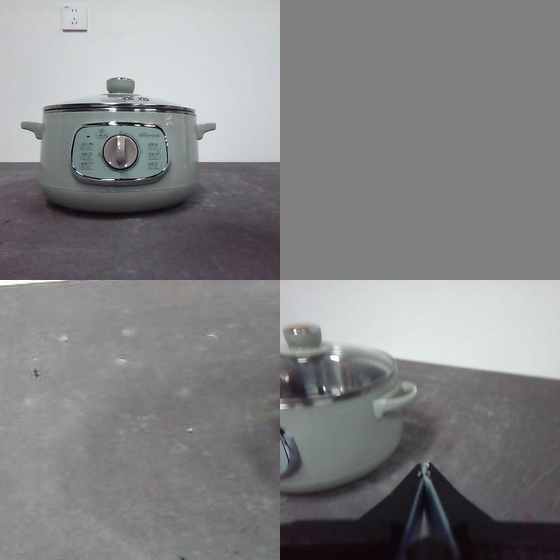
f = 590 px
Operator: Can you tell how far the spot at pixel [62, 336] is from the camera? (Unit: cm) Just the number.
Robot: 58.7
Operator: Compare the depth of the spot at pixel [201, 494] and the spot at pixel [265, 374]. Which is farther?
Robot: spot at pixel [265, 374]
Operator: Camera-to-spot at pixel [62, 520] range? (Unit: cm) Just the number.
Robot: 33.3
Operator: The spot at pixel [218, 482]: more than 20 centimetres from the lens or not?
Robot: yes
Operator: 70 centimetres: is the spot at pixel [35, 481] farther than that from the camera?
Robot: no
Operator: distance between the spot at pixel [218, 482] and the spot at pixel [35, 481]? (Unit: cm) Just the number.
Robot: 11.3
Operator: How far does the camera sit from the spot at pixel [73, 490]? (Unit: cm) Just the number.
Robot: 35.8
